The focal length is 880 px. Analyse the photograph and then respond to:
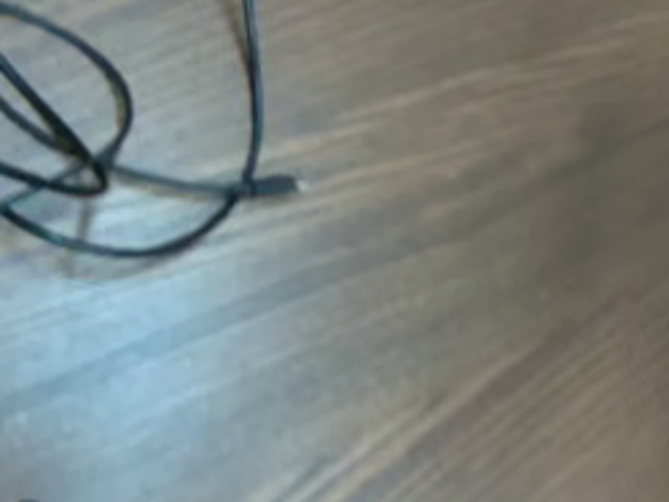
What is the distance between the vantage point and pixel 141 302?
442 millimetres

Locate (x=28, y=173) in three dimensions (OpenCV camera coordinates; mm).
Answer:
(-144, -37, 438)

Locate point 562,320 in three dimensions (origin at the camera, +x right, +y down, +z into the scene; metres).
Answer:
(0.138, 0.042, 0.513)

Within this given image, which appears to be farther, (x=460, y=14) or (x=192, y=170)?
(x=460, y=14)

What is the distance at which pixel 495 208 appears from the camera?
0.515 metres

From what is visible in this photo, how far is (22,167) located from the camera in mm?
438

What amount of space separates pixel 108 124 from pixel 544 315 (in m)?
0.263

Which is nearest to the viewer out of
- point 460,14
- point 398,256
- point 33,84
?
point 33,84

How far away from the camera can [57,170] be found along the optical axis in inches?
17.45

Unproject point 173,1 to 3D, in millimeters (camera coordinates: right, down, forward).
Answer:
(-84, -133, 480)

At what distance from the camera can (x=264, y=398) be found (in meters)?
0.450

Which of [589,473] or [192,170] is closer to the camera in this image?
[192,170]

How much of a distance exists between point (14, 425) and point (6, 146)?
0.131m

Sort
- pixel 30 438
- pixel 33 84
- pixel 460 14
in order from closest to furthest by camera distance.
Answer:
pixel 30 438
pixel 33 84
pixel 460 14

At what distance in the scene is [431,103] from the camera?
1.694ft

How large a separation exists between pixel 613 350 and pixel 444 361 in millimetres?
115

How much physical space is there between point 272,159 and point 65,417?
165 millimetres

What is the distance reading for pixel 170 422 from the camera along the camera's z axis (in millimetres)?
434

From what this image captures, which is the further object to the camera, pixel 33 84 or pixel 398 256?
pixel 398 256

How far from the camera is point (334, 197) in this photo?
0.485 metres

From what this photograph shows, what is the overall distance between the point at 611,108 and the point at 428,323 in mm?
201

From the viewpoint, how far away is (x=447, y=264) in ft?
1.630

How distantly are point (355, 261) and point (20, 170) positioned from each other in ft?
0.564
